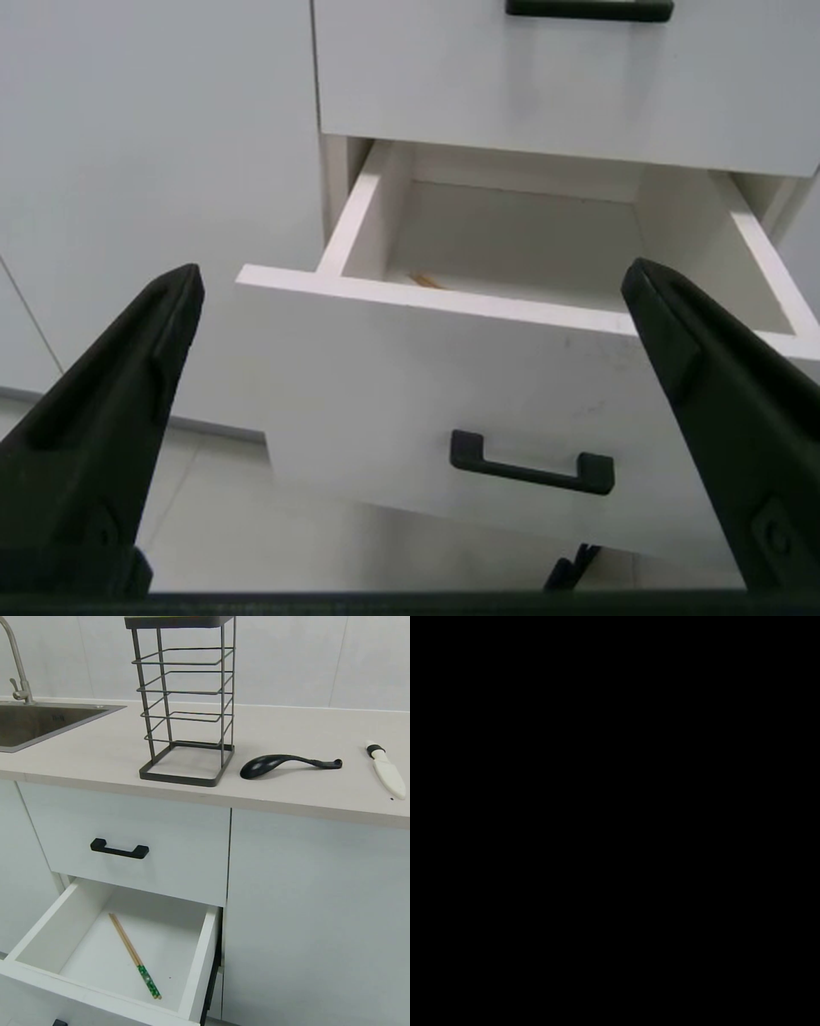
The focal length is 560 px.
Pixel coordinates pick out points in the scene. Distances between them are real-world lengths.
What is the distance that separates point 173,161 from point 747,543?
20.03 inches

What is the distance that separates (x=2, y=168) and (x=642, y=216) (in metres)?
0.70

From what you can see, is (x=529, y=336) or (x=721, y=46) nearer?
(x=529, y=336)

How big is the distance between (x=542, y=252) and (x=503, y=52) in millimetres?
280

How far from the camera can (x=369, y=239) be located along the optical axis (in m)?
0.47

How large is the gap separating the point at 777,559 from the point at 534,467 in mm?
300

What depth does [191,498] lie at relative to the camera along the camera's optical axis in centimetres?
75.3

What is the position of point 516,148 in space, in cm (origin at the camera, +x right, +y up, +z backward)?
(8.3, 12.5, -44.3)

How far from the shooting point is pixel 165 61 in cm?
43.5

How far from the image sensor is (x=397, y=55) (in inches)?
16.24

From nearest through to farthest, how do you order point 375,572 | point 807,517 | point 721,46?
point 807,517
point 721,46
point 375,572

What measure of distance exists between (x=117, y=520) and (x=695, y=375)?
0.10 m

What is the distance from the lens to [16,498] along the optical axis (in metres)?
0.07

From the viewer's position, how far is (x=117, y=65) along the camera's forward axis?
1.449 ft

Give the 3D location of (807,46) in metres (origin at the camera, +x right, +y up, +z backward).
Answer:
(0.260, 0.171, -0.379)

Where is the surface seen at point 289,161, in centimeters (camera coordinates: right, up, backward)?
(-10.4, 12.5, -47.5)

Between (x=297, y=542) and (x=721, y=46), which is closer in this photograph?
(x=721, y=46)

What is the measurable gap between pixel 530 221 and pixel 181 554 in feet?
2.03

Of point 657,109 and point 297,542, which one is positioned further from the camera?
point 297,542

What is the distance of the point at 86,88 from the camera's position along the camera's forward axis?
45.7 centimetres

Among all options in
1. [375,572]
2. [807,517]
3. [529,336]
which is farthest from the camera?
[375,572]

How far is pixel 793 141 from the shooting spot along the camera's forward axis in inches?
16.39

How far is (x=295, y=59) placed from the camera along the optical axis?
42.2cm
